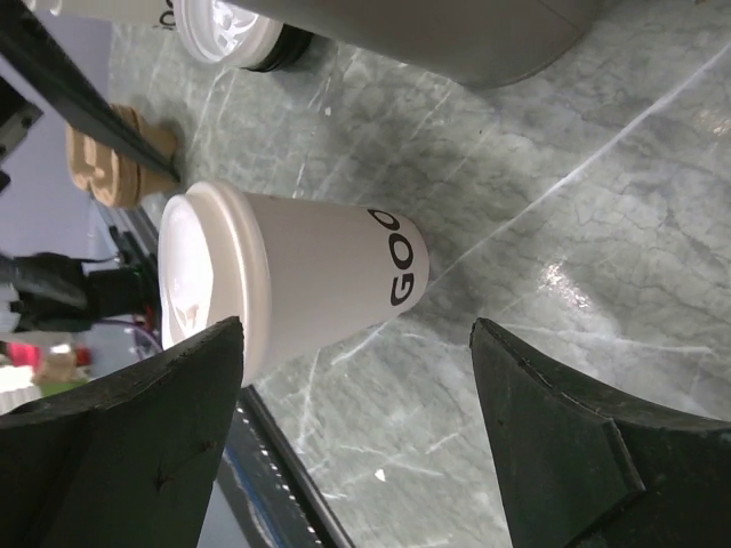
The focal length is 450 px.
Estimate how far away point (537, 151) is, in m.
0.198
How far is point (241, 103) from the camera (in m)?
0.380
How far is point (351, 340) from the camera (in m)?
0.304
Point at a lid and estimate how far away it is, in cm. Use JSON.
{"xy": [219, 33], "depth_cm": 30.2}
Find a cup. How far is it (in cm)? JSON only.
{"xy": [311, 273], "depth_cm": 18.2}
